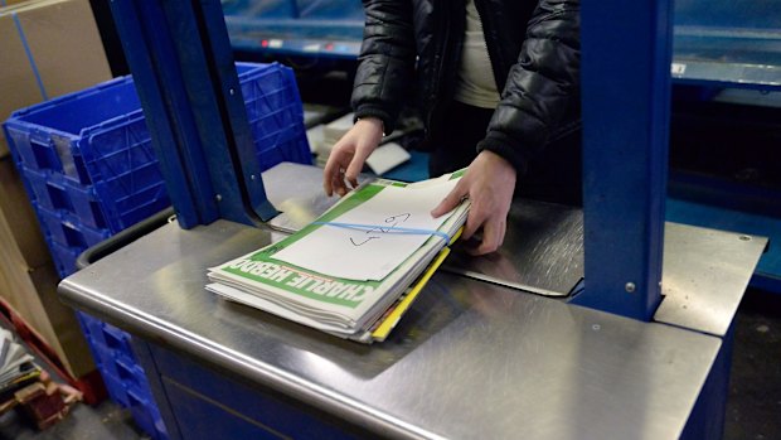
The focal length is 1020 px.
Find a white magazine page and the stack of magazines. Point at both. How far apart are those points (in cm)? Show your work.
White magazine page: at (374, 238), depth ≈ 139.4 cm
Stack of magazines: at (350, 260), depth ≈ 135.4 cm
Difference in the image plane ≈ 4.2 cm
Depth difference = 139.4 − 135.4 = 4.0 cm
Total distance = √(difference in the image plane² + depth difference²) = √(4.2² + 4.0²) = 5.8 cm
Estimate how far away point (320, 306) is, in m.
1.270
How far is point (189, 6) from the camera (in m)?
1.490
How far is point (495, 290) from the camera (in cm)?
134.7
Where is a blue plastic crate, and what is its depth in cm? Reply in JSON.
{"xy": [120, 149], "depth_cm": 188.6}
